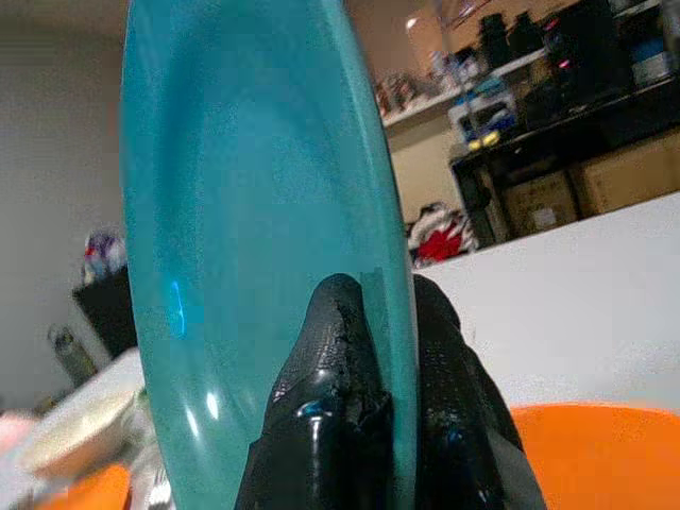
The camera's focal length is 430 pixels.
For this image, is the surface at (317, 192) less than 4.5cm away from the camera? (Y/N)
N
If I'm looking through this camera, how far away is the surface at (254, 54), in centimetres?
around 11.9cm
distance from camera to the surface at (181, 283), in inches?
around 7.7in
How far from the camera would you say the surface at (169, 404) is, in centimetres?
around 19.8cm
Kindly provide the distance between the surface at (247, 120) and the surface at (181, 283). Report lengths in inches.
around 3.7in
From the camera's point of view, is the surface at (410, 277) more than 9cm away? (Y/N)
N
